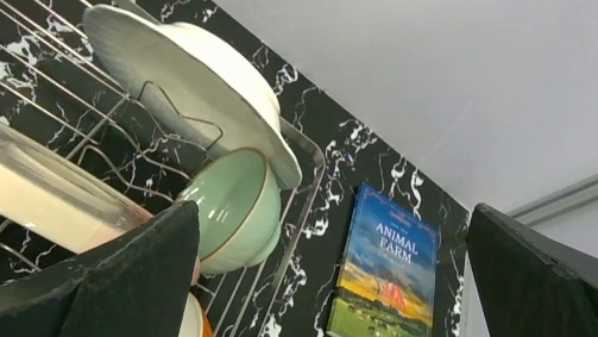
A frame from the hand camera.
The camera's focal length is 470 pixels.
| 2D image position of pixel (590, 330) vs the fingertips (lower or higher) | lower |
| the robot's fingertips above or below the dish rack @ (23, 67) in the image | below |
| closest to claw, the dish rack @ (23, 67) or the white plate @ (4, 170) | the white plate |
